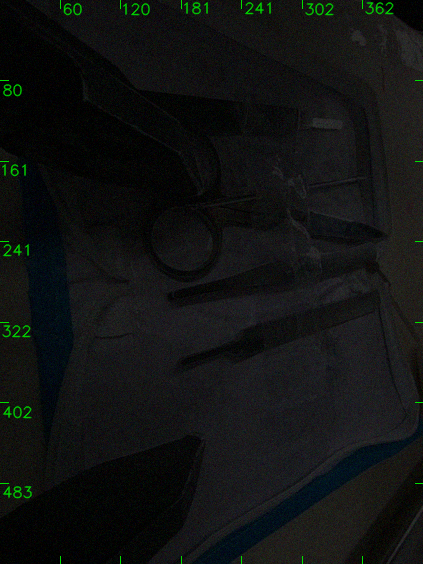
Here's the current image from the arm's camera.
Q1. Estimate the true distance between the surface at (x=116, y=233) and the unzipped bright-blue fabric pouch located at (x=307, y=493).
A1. 0.113 m

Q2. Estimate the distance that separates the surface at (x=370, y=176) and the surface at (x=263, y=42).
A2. 0.079 m

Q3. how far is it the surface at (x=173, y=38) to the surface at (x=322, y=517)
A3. 0.174 m

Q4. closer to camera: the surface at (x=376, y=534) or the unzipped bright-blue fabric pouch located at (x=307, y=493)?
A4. the unzipped bright-blue fabric pouch located at (x=307, y=493)

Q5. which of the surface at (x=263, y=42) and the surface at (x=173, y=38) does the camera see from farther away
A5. the surface at (x=263, y=42)

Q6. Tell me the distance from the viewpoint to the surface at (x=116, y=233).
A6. 0.092 m

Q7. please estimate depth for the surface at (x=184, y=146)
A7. 0.083 m

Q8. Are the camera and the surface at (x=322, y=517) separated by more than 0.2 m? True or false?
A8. false

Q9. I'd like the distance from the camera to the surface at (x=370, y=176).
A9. 0.167 m

